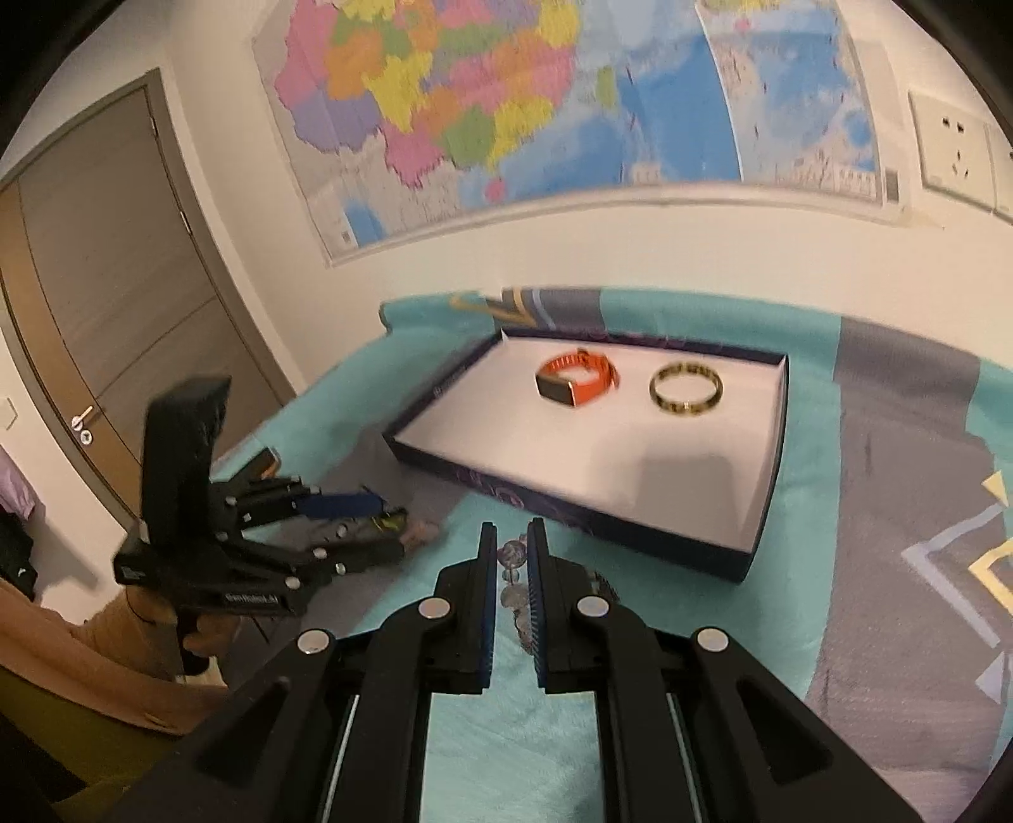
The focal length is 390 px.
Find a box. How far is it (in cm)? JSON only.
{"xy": [673, 487], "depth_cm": 23.3}
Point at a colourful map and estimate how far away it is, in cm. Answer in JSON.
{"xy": [416, 113], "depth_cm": 35.9}
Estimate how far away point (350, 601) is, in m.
0.239
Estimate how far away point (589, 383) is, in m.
0.310
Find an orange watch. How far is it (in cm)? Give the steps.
Position in the image: (554, 387)
Edges: (540, 393), (610, 362)
Span in pixels = √((610 − 540)² + (393 − 362)²) = 77 px
Actual span ≈ 6.9 cm
Distance = focal length × actual span / span in pixels = 390 × 6.9 / 77 = 34.9 cm
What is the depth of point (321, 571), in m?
0.173
